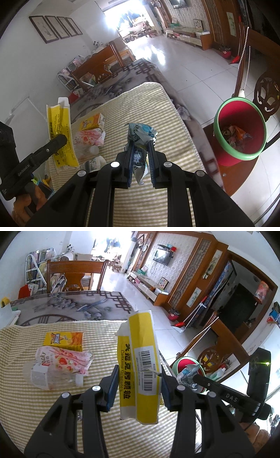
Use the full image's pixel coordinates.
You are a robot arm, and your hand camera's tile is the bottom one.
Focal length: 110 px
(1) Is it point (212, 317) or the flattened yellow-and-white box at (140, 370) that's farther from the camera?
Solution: Point (212, 317).
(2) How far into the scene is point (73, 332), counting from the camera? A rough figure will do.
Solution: Approximately 34 centimeters.
